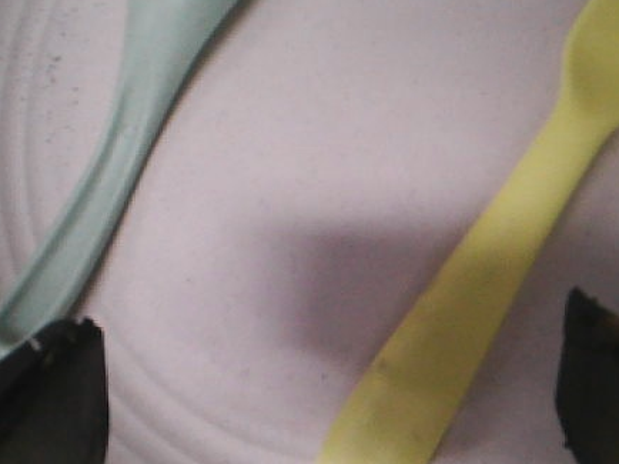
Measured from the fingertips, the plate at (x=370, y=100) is 3 inches away.
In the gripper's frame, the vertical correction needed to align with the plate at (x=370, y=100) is 1 inch up.
